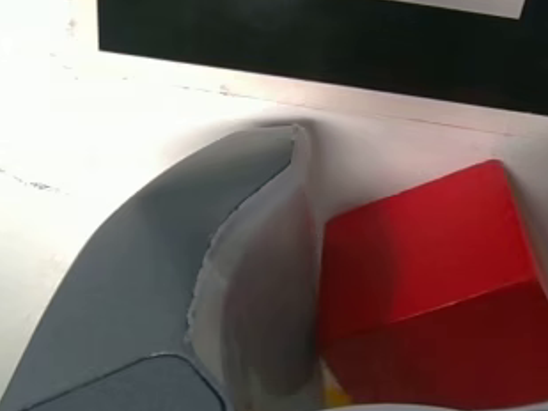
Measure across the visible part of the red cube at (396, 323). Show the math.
Physical size: about 4.0 cm
Edges: (320, 351), (539, 273)
Apparent size = sqrt((539 - 320)^2 + (351 - 273)^2) = 232 px
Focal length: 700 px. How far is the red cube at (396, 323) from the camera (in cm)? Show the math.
Distance = focal length * physical size / apparent size = 700 * 4.0 / 232 = 12.1 cm
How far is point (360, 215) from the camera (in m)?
0.15
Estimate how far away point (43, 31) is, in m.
0.14
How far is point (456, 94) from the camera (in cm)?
13.6
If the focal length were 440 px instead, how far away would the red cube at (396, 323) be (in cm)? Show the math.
Distance = focal length * physical size / apparent size = 440 * 4.0 / 232 = 7.6 cm
